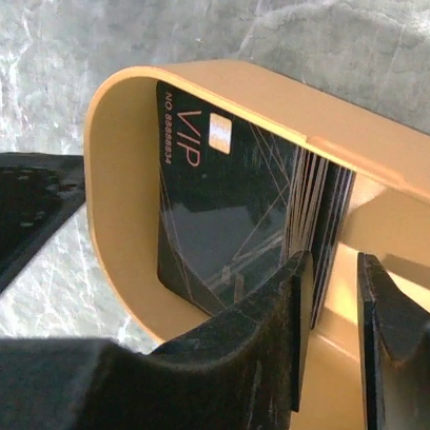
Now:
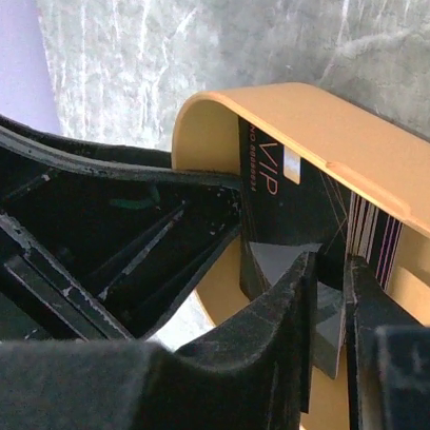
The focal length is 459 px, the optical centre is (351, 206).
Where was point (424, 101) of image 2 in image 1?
[354, 69]
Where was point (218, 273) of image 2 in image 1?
[134, 266]
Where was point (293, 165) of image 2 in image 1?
[222, 134]
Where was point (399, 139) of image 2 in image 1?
[336, 105]
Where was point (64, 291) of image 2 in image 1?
moved
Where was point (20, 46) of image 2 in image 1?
out of view
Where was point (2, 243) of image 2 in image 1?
moved
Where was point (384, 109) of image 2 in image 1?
[311, 78]
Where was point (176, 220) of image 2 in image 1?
moved
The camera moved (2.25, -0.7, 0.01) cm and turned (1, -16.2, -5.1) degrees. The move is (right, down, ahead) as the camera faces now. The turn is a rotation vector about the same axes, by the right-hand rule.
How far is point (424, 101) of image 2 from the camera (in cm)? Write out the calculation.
In image 1: (354, 69)
Lens distortion: small
Without the rotation = (354, 69) rotated by (-1, 16.2, 5.1) degrees = (500, 78)
Shift in x = 500 − 424 = 76 px
Pixels from centre = 500 − 351 = 149 px
Depth = (focal length × move right − pixels from centre × move ahead) ÷ shift = (459 × 2.25 − 149 × 0.01) ÷ 76 = (1032.75 − 1.49) ÷ 76 = 1031.26 ÷ 76 = 13.6 cm
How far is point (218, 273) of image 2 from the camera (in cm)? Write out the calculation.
In image 1: (134, 266)
Lens distortion: small
Without the rotation = (134, 266) rotated by (-1, 16.2, 5.1) degrees = (273, 256)
Shift in x = 273 − 218 = 55 px
Pixels from centre = 273 − 351 = -78 px
Depth = (focal length × move right − pixels from centre × move ahead) ÷ shift = (459 × 2.25 − (-78) × 0.01) ÷ 55 = (1032.75 − (-0.78)) ÷ 55 = 1033.53 ÷ 55 = 18.8 cm
